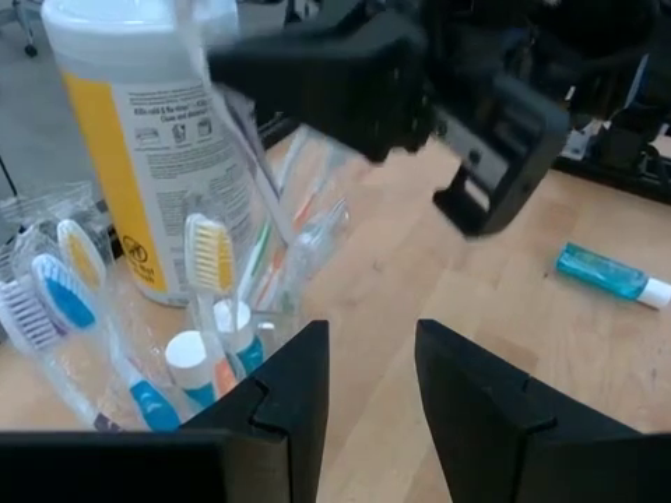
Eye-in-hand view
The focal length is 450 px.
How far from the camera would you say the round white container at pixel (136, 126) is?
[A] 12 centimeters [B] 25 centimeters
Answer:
B
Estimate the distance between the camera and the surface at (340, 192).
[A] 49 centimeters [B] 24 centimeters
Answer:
A
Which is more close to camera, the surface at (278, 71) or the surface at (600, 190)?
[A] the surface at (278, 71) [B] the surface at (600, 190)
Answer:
A
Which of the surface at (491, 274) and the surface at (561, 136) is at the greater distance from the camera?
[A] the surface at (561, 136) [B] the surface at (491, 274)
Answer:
B
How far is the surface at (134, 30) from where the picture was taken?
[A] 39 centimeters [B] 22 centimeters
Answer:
B
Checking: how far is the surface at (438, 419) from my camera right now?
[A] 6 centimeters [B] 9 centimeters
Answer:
B
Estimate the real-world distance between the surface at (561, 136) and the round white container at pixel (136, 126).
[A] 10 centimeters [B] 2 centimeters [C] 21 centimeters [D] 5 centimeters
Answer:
C
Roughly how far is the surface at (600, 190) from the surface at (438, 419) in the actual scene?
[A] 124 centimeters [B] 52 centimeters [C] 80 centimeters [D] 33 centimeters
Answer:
B
